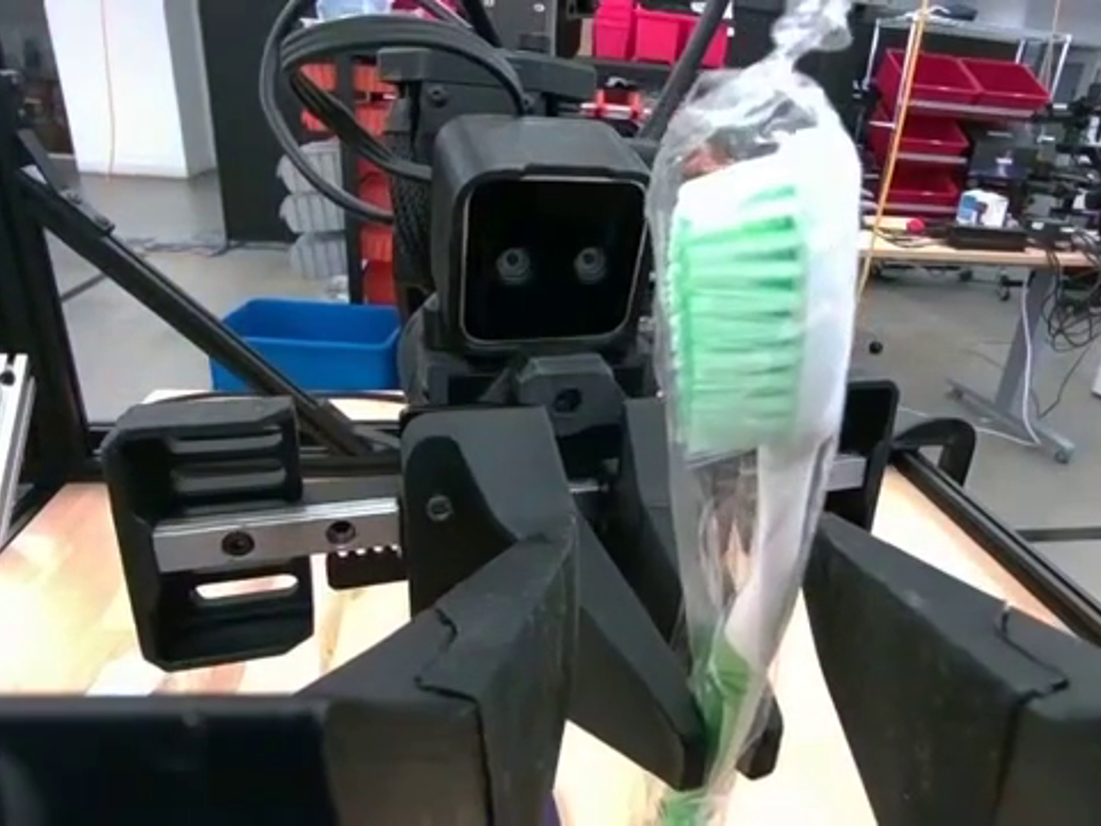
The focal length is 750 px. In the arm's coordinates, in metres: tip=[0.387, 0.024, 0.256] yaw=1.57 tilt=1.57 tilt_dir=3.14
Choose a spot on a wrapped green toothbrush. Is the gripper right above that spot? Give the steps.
Wrapped green toothbrush: at (739, 345)
Going straight down, the gripper lands at: (675, 672)
Gap right in the picture ~ 0.002 m
Gap up in the picture ~ -0.016 m, after correcting for the viewing angle (in raw pixels, the point is above the landing spot)
Picture right, in the arm's axes = (cos(yaw), sin(yaw)) = (cos(1.57), sin(1.57)) = (0.001, 1.000)
Picture up, in the arm's axes = (-sin(yaw), cos(yaw)) = (-1.000, 0.001)
Move = gap right * picture right + gap up * picture up = 0.002 * (0.001, 1.000) + (-0.016) * (-1.000, 0.001) = (0.016, 0.002) m
Goal = tip + move = (0.387, 0.024) + (0.016, 0.002) = (0.403, 0.026) m
Distance to move = sqrt(0.016**2 + 0.002**2) = 0.016 m
Lined up (within 0.02 m)? 0.016 < 0.02, so yes
